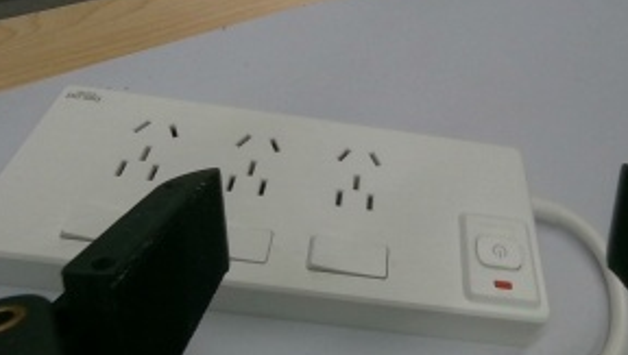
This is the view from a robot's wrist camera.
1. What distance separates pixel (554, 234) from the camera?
Close to 8.4in.
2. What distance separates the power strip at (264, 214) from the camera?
Close to 7.4in.
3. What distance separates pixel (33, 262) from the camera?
Close to 6.9in.
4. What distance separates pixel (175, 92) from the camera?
Close to 10.2in.
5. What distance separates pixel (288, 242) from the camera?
Close to 7.1in.
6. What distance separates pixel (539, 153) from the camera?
Close to 9.7in.
